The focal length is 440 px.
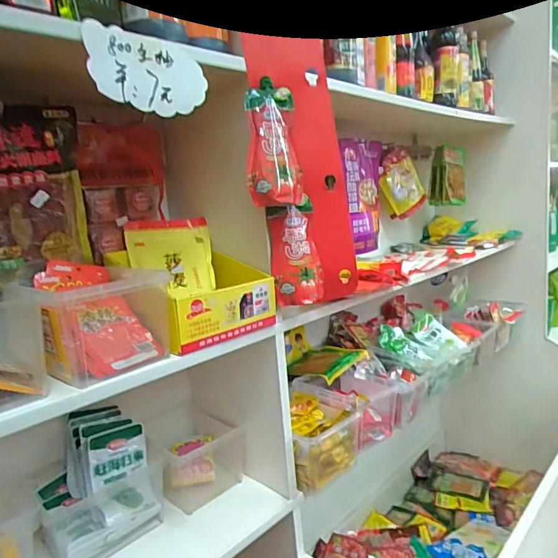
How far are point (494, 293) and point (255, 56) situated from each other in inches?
53.62

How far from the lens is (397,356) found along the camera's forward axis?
3.766ft

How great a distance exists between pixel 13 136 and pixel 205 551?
2.469ft

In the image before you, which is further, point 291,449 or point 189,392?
point 189,392

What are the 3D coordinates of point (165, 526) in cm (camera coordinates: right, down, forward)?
(-19.9, 43.6, 77.1)

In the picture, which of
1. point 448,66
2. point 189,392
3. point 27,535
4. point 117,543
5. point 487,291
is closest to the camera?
point 27,535

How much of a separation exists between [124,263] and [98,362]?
23.7cm

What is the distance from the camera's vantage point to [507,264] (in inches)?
63.15

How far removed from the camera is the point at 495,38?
4.900ft

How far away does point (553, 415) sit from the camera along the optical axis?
1.652 metres

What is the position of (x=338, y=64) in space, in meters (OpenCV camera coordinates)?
(0.115, -0.414, 0.845)

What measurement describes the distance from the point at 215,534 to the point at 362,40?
103.1 centimetres

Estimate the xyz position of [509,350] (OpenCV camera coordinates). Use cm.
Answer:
(91.9, 28.7, 174.8)

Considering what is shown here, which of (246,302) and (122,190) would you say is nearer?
(246,302)

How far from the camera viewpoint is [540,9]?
137.7cm

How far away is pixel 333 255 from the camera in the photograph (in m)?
0.747

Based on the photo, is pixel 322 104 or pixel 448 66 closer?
pixel 322 104

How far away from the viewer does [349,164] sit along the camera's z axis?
1.089 metres

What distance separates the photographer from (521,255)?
5.170ft

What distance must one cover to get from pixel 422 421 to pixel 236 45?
164.2cm

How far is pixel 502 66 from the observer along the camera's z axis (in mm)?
1500

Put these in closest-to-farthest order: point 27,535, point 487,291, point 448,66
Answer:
point 27,535 < point 448,66 < point 487,291

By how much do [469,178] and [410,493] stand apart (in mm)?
1206
